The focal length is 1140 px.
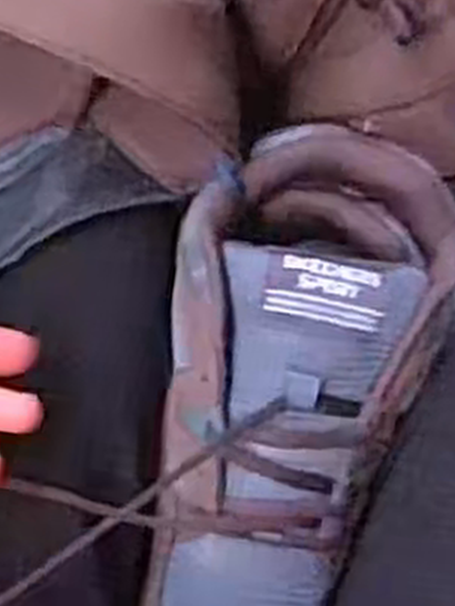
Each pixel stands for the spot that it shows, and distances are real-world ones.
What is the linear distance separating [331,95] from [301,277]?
0.12m

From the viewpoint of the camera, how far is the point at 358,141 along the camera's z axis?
43.4 cm

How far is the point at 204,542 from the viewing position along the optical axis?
0.42 metres

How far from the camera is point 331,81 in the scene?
484mm

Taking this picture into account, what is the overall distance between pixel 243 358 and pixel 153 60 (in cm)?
10.7

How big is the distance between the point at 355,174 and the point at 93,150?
99 millimetres

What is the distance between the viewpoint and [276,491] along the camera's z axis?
1.368 ft

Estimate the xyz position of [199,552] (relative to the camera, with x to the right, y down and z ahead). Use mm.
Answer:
(-10, 93, 416)

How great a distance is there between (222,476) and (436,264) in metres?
0.12

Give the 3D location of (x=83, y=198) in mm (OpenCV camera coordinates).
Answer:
(-54, -39, 435)

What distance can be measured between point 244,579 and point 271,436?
2.18 inches

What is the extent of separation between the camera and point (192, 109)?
391 millimetres

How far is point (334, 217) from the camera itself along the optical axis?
0.46 m

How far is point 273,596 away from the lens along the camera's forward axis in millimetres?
421

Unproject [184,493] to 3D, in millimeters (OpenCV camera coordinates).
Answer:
(-16, 71, 422)

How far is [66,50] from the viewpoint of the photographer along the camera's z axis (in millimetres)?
361

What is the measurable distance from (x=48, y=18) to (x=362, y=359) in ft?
0.52

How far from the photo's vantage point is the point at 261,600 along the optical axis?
1.378ft
